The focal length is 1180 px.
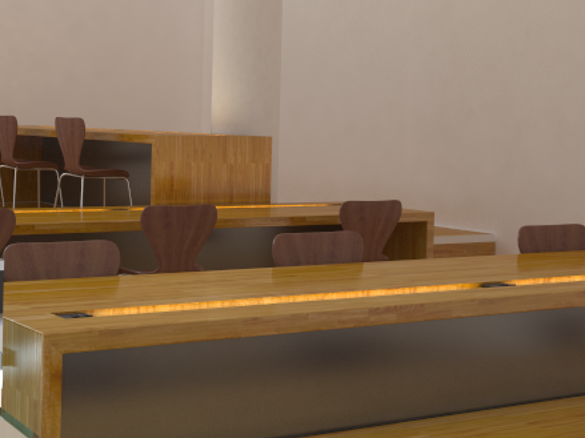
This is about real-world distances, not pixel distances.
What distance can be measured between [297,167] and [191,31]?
190cm

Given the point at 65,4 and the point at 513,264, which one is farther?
the point at 65,4

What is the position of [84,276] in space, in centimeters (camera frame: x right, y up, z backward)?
(-64, -18, -360)

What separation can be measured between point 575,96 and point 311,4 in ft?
9.05

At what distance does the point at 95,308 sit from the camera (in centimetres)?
292

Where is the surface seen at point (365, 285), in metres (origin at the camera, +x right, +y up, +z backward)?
(0.21, -0.19, -3.50)

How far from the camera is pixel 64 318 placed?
275 centimetres

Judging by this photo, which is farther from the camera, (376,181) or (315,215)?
(376,181)

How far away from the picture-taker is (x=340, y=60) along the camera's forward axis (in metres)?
9.05

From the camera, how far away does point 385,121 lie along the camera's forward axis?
8656 mm

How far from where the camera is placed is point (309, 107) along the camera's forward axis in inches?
370

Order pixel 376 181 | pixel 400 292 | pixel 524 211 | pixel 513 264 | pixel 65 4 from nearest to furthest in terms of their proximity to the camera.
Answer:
pixel 400 292
pixel 513 264
pixel 524 211
pixel 376 181
pixel 65 4

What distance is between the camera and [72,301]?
3.01 m

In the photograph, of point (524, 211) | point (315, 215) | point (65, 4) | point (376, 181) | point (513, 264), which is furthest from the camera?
point (65, 4)

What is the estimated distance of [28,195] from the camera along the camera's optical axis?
30.3 ft

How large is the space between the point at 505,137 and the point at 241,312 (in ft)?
16.6

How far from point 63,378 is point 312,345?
2.26 feet

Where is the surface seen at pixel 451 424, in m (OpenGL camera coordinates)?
(0.41, -0.54, -3.20)

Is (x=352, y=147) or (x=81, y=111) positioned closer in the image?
(x=352, y=147)

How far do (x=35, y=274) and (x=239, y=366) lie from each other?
0.90 m

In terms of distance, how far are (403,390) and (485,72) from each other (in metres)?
4.94

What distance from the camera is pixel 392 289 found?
136 inches

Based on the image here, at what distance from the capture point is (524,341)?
11.4 feet
